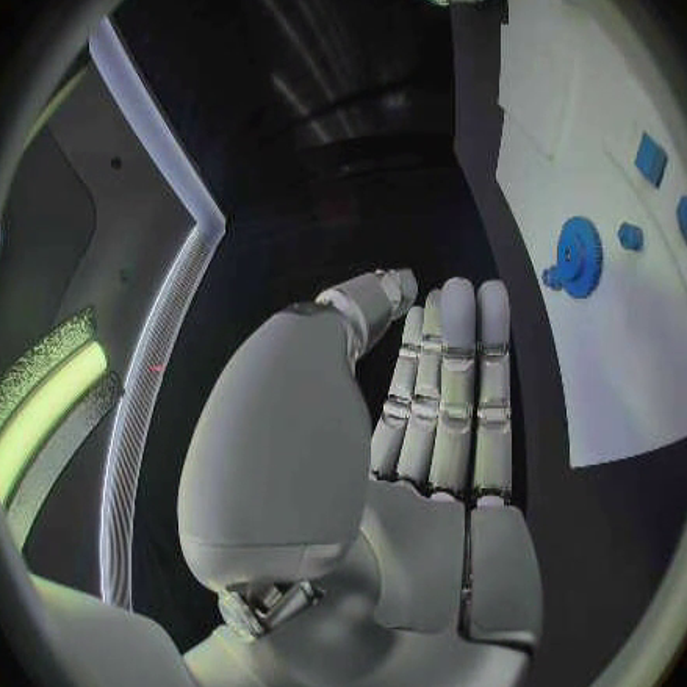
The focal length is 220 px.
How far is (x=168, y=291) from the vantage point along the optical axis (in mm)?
1278

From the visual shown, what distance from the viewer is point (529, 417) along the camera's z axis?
0.767ft

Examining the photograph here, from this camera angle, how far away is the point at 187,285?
1402 millimetres

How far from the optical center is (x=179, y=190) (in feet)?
4.238

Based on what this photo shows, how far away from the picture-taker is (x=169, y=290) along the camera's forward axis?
4.222 feet

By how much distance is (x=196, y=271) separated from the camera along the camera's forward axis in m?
1.467

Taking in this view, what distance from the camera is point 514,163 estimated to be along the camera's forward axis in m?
0.208

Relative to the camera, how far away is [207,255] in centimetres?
154.9

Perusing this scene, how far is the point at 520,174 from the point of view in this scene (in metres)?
0.198
